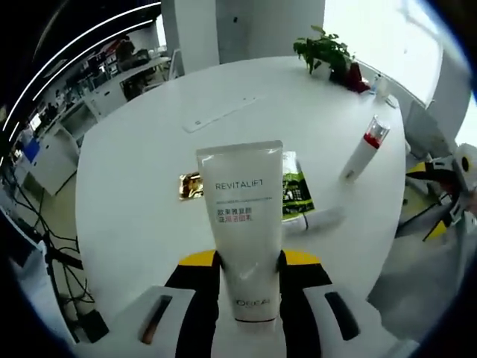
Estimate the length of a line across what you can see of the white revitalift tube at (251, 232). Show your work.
True size ≈ 4.7 cm
Edges: (213, 236), (282, 230)
Size in pixels = √((282 - 213)² + (236 - 230)²) = 69 px
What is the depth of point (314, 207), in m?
0.275
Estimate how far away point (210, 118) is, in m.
0.453
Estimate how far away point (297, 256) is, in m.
0.090
